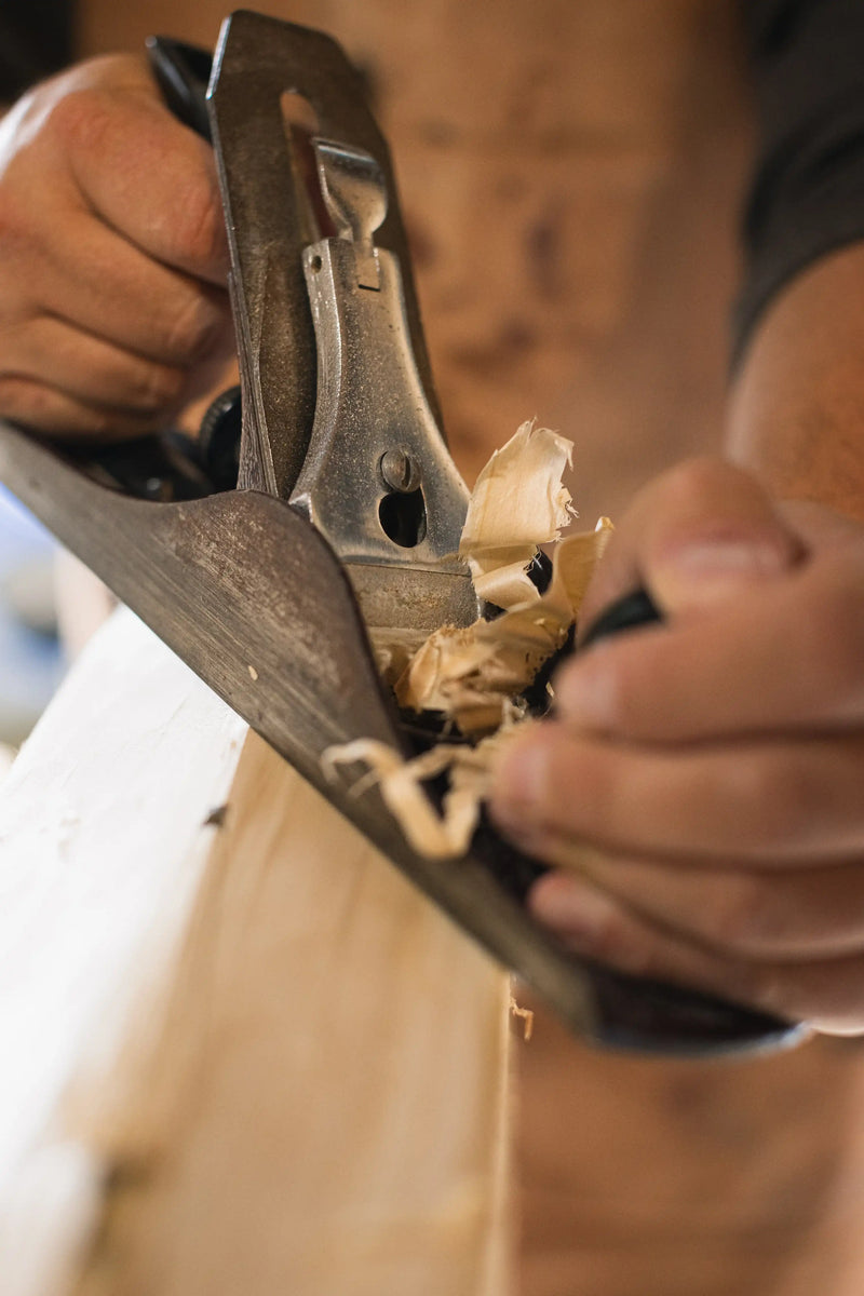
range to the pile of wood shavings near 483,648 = 32.6cm.
